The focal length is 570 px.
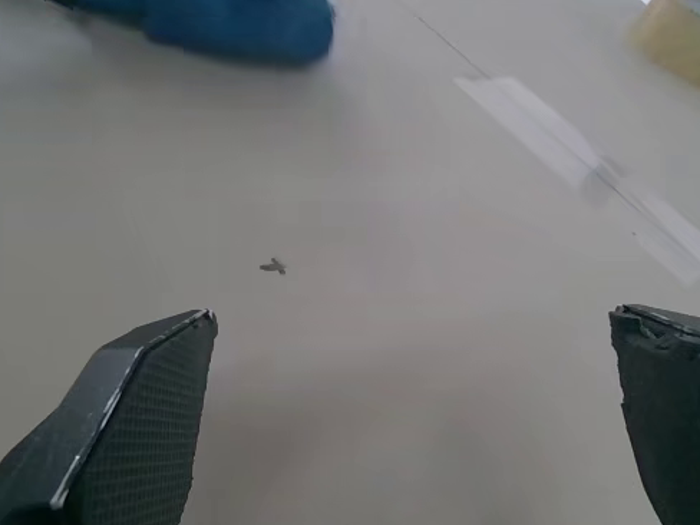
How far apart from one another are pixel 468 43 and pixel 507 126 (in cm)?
9.2

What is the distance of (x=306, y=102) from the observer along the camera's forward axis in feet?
0.86

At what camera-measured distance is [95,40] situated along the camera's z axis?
24.3 centimetres

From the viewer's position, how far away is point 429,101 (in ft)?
1.00

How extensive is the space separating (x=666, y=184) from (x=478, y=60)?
138mm

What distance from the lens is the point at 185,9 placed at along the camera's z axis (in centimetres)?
24.2

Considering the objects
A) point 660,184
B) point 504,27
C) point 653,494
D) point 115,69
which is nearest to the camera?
point 653,494

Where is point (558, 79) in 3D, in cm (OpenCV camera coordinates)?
(14.4, -12.6, 38.5)

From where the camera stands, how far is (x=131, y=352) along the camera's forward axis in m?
0.07

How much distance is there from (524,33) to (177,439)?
1.397 ft

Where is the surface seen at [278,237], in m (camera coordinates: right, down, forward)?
(-0.025, -0.009, 0.200)

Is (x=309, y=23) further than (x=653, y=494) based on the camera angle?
Yes

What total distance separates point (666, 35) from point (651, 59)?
0.072 feet

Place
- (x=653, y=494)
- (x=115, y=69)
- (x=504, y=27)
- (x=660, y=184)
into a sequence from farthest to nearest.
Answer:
(x=504, y=27), (x=660, y=184), (x=115, y=69), (x=653, y=494)

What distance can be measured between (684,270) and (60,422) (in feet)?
0.95

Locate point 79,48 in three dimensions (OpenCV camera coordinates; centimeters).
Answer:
(-11.3, -8.9, 23.6)

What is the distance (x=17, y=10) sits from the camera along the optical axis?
0.24m

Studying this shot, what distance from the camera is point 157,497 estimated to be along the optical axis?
0.07 meters

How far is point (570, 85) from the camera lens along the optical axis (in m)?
0.38

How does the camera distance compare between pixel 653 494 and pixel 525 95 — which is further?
pixel 525 95

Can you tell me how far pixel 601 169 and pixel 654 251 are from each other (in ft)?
0.20

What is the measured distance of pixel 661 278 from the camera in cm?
26.3

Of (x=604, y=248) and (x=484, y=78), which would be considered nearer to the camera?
(x=604, y=248)
